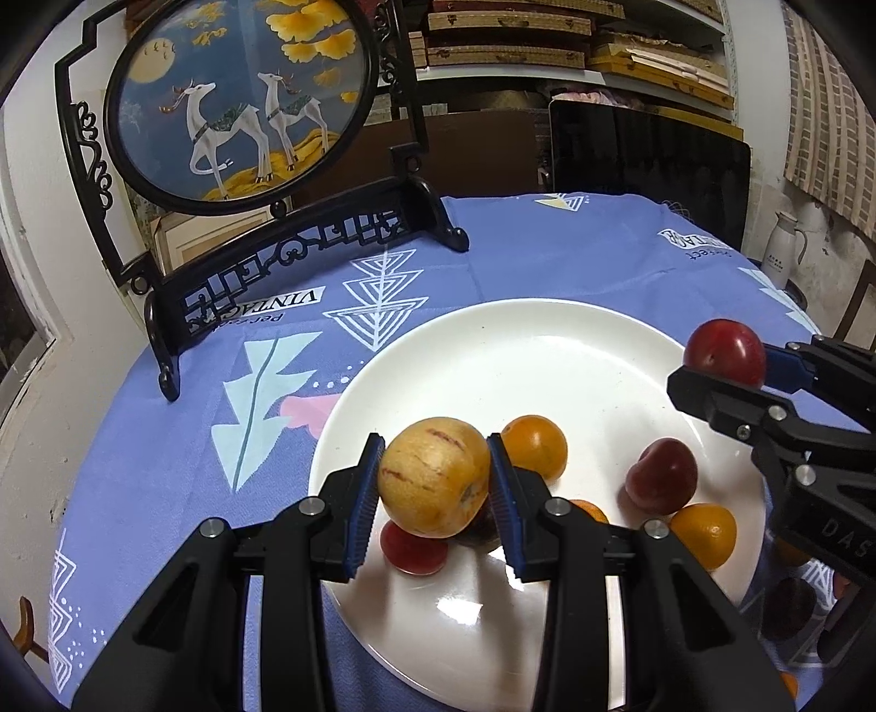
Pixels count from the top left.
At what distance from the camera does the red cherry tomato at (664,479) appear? 0.123 m.
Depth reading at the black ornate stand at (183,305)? 0.298 m.
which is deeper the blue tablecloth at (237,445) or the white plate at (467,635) The blue tablecloth.
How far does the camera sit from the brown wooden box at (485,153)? 0.931 m.
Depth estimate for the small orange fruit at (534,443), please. 0.151 m.
